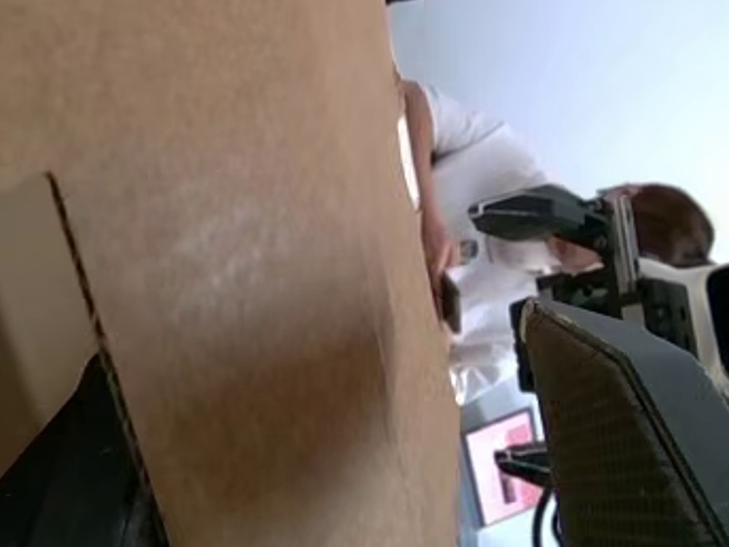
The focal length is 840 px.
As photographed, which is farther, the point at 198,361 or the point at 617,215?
the point at 617,215

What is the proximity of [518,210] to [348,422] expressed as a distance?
0.230 metres

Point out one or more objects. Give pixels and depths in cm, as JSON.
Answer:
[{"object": "cardboard wall", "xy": [246, 287], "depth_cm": 7.2}]

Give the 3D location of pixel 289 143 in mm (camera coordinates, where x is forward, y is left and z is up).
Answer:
(78, 7, 12)

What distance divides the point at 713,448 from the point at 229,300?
4.1 cm

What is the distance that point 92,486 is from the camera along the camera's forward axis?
0.205ft

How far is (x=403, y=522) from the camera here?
109 millimetres

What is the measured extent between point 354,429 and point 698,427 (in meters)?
0.035

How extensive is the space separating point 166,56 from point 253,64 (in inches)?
0.43

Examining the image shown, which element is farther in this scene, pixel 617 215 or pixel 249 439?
pixel 617 215

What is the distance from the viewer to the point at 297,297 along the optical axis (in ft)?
0.258

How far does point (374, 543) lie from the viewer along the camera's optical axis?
9.8 centimetres

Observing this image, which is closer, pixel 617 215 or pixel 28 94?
pixel 28 94

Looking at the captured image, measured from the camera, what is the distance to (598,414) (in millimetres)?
79

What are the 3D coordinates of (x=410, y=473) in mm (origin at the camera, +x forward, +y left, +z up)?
(114, -6, -27)

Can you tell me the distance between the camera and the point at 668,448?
0.226 ft

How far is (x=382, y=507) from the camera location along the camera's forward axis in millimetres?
101

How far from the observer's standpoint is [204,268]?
6.8 cm
